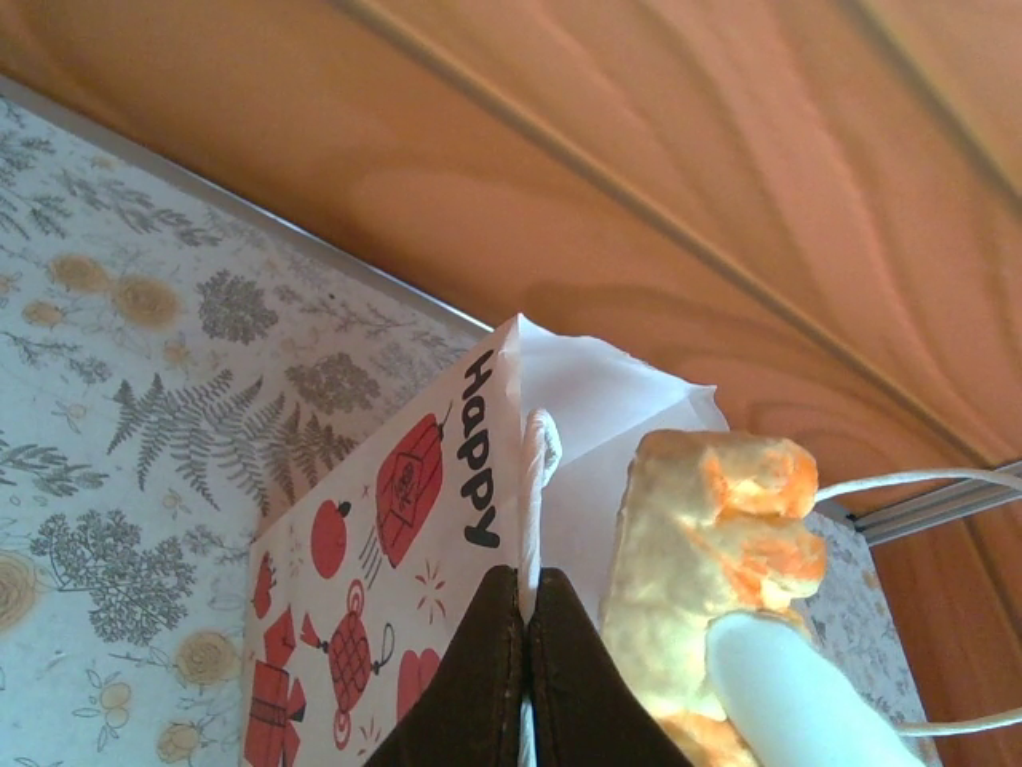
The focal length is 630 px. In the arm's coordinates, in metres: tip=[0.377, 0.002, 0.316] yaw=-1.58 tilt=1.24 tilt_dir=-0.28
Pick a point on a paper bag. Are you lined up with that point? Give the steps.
Paper bag: at (385, 529)
Where the gripper would land if lowered straight down: below the picture
Gap right in the picture ≈ 0.029 m
Gap up in the picture ≈ 0.067 m
Picture right, in the arm's axes = (cos(yaw), sin(yaw)) = (cos(-1.58), sin(-1.58)) = (-0.009, -1.000)
Picture up, in the arm's axes = (-sin(yaw), cos(yaw)) = (1.000, -0.009)
Move = gap right × picture right + gap up × picture up = 0.029 × (-0.009, -1.000) + 0.067 × (1.000, -0.009) = (0.067, -0.030) m
Target = tip + move = (0.377, 0.002) + (0.067, -0.030) = (0.444, -0.028) m
Distance to move = √(0.067² + (-0.030)²) = 0.073 m
Lined up (within 0.02 m)? 0.073 ≥ 0.02, so no
